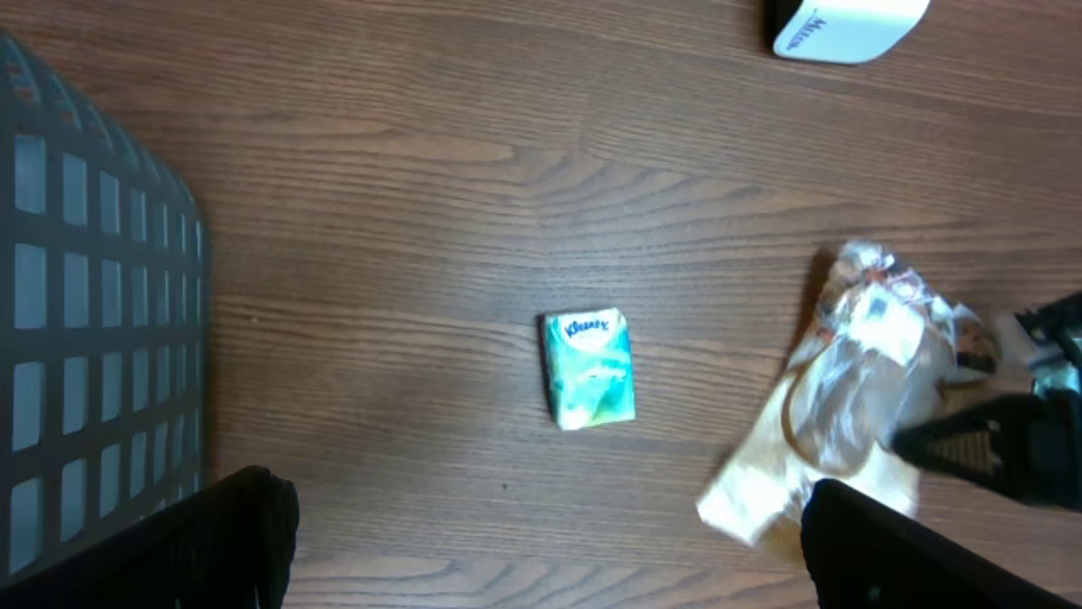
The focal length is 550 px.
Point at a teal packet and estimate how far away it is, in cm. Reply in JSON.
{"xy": [587, 337], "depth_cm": 35.8}
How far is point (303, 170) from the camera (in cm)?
36.2
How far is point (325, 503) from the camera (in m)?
0.359
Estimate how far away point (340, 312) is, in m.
0.363
